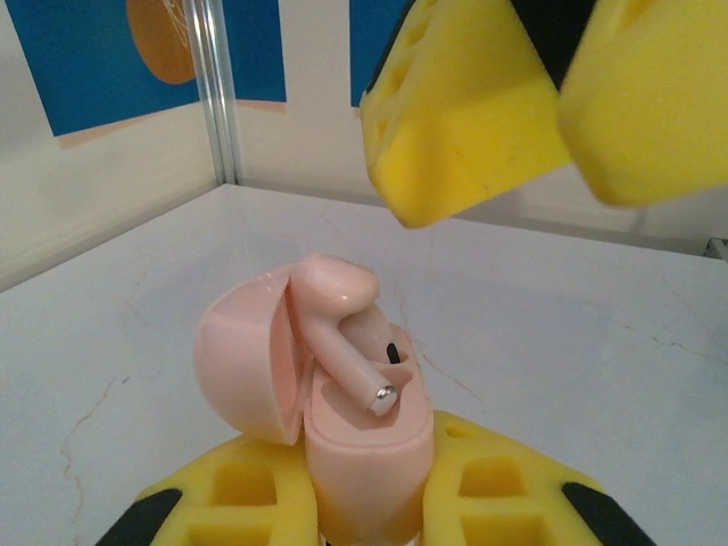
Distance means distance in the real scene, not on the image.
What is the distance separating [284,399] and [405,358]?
2.7 centimetres

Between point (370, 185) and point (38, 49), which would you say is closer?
point (38, 49)

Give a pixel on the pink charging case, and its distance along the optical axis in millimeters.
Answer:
(364, 455), 61 millimeters

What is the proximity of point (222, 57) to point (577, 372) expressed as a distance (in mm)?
667

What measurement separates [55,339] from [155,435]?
0.167 meters

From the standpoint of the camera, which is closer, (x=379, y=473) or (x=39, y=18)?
(x=379, y=473)

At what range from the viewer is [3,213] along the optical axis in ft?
1.572

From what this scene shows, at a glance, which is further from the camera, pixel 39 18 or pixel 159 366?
pixel 39 18

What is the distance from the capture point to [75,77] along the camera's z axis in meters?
0.525

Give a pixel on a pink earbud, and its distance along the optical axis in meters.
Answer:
(336, 300), 0.077 meters

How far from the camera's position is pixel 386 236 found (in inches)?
22.44

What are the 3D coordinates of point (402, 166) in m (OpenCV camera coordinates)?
(0.007, -0.020, 0.086)

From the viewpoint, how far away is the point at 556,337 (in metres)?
0.390

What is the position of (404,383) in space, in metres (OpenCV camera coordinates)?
(0.007, 0.019, 0.076)

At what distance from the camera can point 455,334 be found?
0.395 metres

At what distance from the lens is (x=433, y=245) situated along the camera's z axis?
0.546 metres

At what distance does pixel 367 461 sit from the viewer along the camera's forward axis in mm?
61

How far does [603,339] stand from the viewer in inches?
15.25

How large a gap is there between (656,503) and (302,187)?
63.2cm
